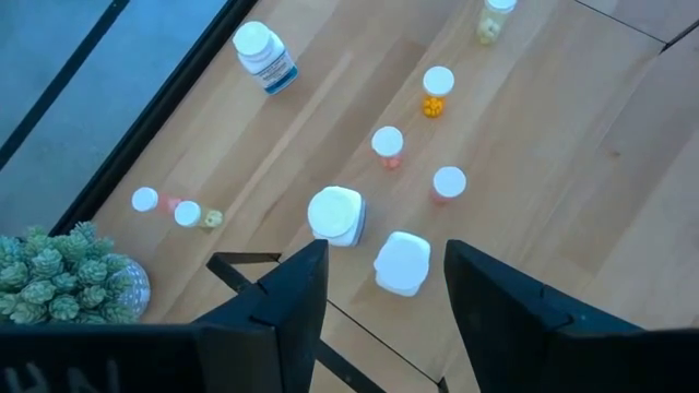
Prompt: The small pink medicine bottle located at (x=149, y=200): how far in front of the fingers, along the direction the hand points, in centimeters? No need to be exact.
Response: Roughly 26 centimeters.

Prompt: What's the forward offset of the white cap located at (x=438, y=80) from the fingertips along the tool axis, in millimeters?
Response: Approx. 235 millimeters.

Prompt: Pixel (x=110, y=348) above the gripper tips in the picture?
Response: No.

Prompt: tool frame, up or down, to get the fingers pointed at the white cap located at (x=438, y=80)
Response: The gripper should go up.

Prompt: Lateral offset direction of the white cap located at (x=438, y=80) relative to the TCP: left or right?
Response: Confirmed: right.

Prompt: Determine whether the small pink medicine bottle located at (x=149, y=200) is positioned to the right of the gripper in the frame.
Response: No

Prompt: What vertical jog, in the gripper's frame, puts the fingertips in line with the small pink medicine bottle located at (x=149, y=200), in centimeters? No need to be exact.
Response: Move 8 centimeters down.

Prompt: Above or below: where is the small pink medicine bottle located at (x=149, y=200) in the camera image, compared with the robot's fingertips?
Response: The small pink medicine bottle located at (x=149, y=200) appears above the robot's fingertips in the camera image.

